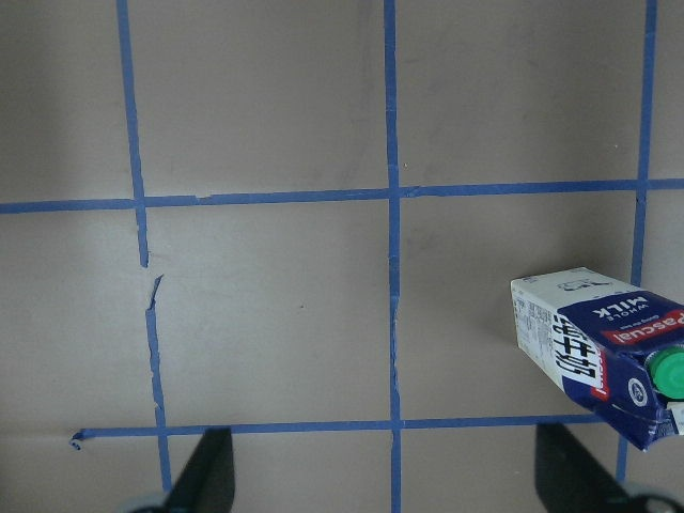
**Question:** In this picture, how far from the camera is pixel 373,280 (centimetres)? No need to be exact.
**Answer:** 49 centimeters.

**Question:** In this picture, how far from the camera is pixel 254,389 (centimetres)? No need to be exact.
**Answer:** 51 centimeters.

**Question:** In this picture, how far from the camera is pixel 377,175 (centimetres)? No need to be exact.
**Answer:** 47 centimeters.

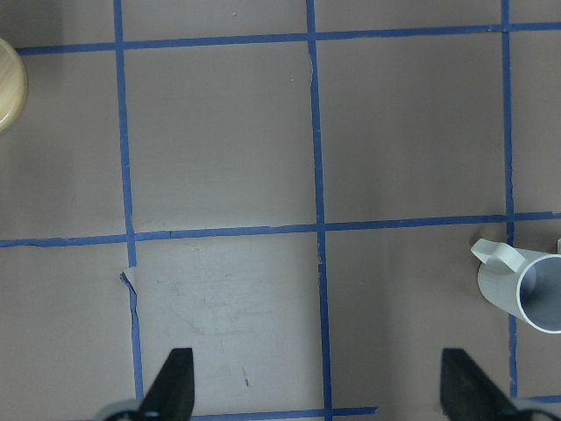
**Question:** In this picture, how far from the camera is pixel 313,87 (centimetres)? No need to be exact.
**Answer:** 50 centimeters.

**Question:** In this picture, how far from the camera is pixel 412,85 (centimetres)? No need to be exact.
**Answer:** 50 centimeters.

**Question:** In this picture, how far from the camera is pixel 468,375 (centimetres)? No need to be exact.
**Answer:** 13 centimeters.

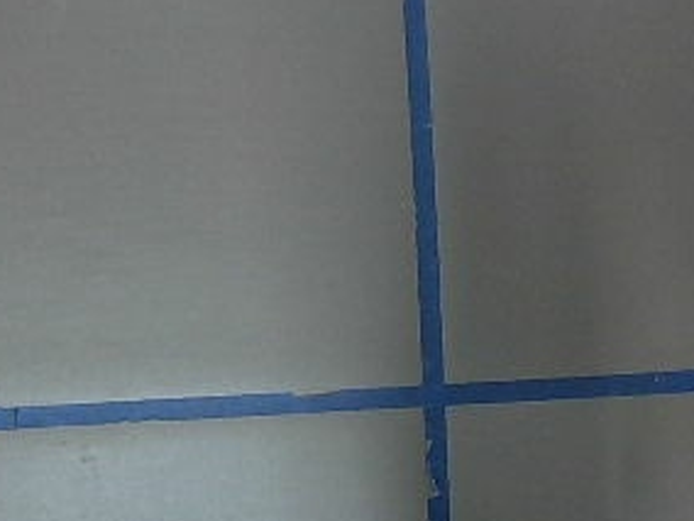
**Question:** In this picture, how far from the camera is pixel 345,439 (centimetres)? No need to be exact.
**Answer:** 52 centimeters.

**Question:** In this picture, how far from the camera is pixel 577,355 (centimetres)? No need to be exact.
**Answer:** 51 centimeters.

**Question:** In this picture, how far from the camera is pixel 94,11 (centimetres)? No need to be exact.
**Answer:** 50 centimeters.

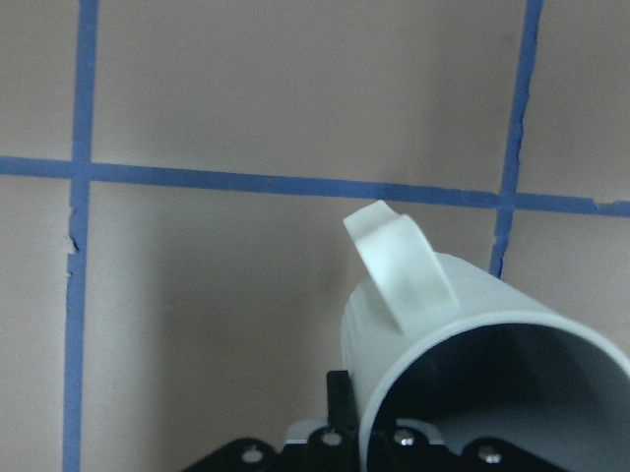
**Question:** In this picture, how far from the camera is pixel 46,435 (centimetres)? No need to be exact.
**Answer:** 27 centimeters.

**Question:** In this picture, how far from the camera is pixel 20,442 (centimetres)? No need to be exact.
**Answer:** 27 centimeters.

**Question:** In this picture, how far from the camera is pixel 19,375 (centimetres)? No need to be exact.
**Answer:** 27 centimeters.

